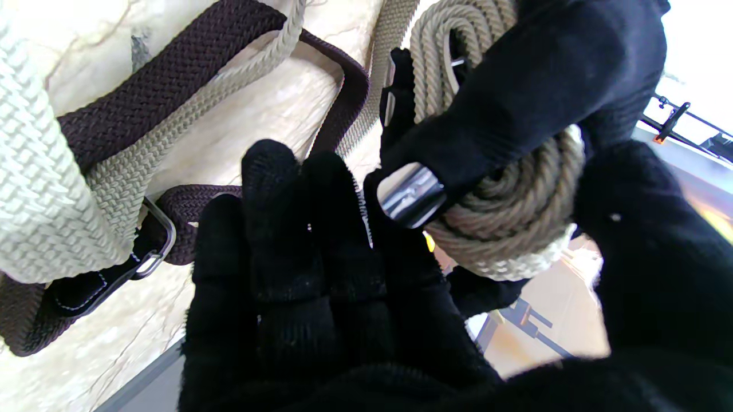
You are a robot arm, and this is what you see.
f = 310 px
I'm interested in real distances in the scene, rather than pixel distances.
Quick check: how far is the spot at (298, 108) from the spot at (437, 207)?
229 millimeters.

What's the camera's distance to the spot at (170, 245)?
189 millimeters.

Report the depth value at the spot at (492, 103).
72 millimeters.

